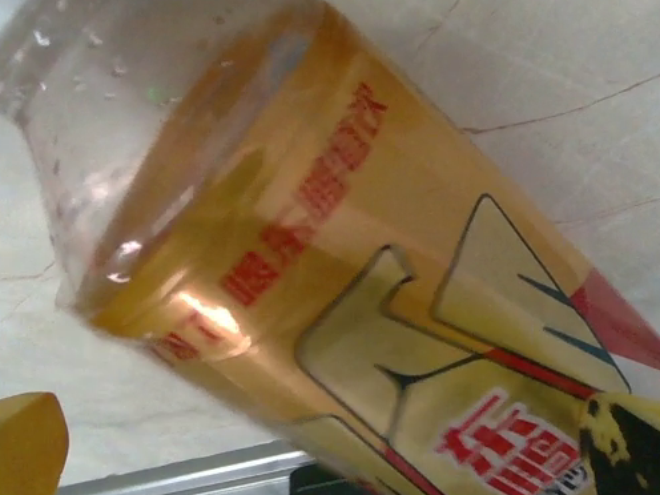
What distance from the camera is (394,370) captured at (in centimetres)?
7.7

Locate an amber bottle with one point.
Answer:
(334, 246)

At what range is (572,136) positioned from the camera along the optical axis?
126mm

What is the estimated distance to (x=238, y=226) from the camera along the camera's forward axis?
0.066m

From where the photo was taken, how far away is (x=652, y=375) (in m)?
0.103

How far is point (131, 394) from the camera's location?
0.186 meters

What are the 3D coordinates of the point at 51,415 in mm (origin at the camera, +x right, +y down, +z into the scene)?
(-48, 29, 89)

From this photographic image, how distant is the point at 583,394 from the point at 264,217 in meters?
0.063

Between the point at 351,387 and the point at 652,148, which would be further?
the point at 652,148

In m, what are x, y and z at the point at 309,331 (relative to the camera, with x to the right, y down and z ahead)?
(-0.003, 0.011, 0.072)

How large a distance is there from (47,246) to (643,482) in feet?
0.459

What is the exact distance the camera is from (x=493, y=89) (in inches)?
4.58

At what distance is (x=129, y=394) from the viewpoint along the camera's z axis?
0.609 feet

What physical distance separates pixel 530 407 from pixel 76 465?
0.200 m

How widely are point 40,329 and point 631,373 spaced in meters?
0.157

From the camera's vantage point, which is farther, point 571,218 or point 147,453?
point 147,453

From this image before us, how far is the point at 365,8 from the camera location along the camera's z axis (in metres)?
0.102
